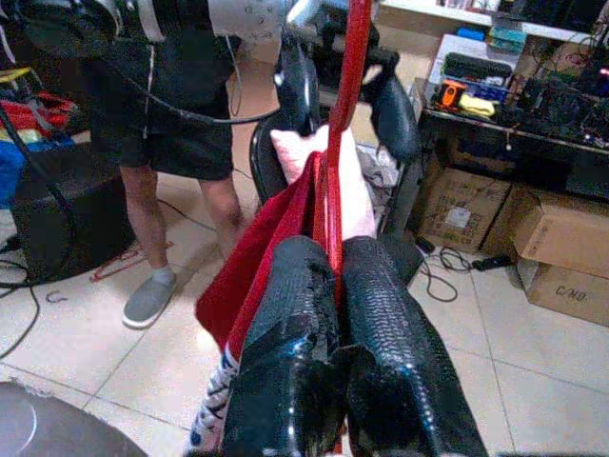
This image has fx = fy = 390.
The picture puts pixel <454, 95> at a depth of 49.1 in.
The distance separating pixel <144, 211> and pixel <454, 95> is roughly 40.3 in.
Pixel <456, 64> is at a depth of 56.8 in.
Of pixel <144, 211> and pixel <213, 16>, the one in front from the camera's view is pixel <213, 16>.
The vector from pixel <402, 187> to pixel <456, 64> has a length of 20.4 in.
